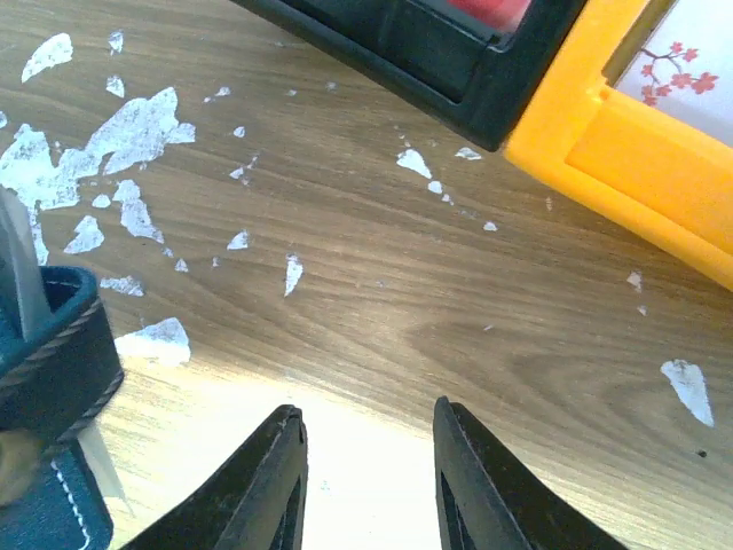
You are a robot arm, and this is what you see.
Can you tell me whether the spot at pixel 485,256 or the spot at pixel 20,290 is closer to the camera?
the spot at pixel 20,290

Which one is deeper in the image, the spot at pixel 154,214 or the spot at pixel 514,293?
the spot at pixel 154,214

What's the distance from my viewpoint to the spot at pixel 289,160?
about 16.7 cm

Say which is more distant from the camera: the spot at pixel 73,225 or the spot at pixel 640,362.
the spot at pixel 73,225

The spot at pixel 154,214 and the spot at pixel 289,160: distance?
about 5.8 cm

